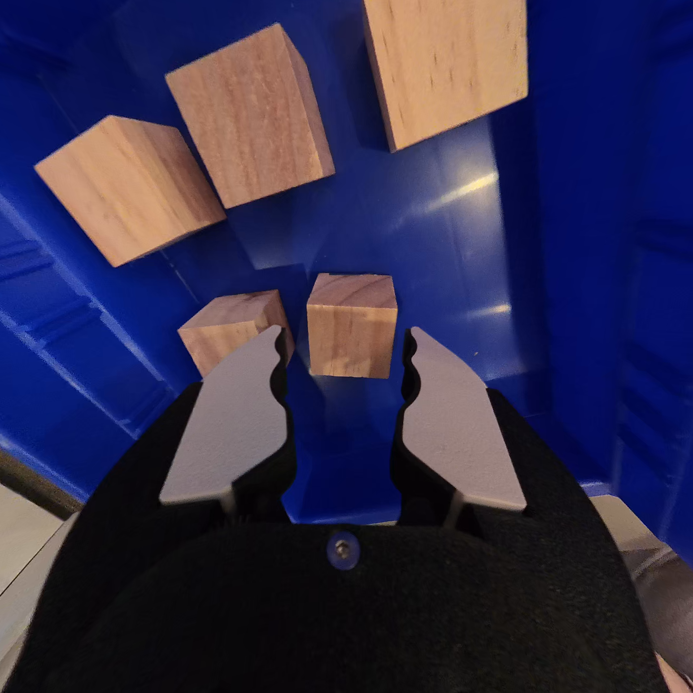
Operator: The spot at pixel x=191, y=398 vs the spot at pixel x=126, y=315: is the first one farther from the camera?
1) Yes
2) No
Robot: 2
Operator: What's the camera depth reading for the spot at pixel x=46, y=393?
1) 0.046 metres
2) 0.021 metres
3) 0.100 metres
Robot: 3
Operator: What is the distance between the camera and the spot at pixel x=207, y=277?
1) 0.164 metres
2) 0.079 metres
Robot: 1
Operator: Give the depth of the spot at pixel x=410, y=493 relative to the camera.
1) 0.073 metres
2) 0.044 metres
3) 0.026 metres
4) 0.121 metres
Robot: 1
Operator: How far is the spot at pixel x=126, y=315 away from the spot at pixel x=207, y=277?
1) 0.006 metres
2) 0.011 metres
3) 0.023 metres
4) 0.046 metres
Robot: 4
Operator: how far away is the spot at pixel x=41, y=426 from the camera in this shot
1) 0.097 metres
2) 0.069 metres
3) 0.049 metres
Robot: 1
Operator: How far is the spot at pixel x=336, y=323 from me, looking through this camera?
1) 0.126 metres
2) 0.072 metres
Robot: 1
